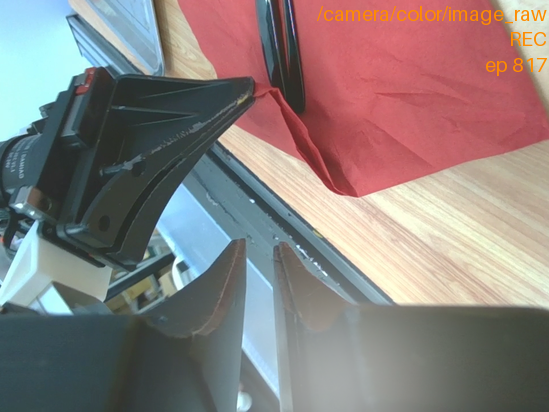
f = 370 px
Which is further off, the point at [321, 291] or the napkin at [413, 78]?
napkin at [413, 78]

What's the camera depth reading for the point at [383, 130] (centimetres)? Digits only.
18.5

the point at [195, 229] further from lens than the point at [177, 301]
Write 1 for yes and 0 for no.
1

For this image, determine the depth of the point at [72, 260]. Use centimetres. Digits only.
18.5

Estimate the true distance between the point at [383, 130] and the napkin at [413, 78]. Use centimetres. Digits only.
3.2

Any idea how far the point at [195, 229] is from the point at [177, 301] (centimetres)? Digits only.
57.3

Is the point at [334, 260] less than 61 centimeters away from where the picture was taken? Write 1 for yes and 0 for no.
1

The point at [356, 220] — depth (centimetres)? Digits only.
24.6

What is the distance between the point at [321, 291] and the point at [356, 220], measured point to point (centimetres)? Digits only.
16.2

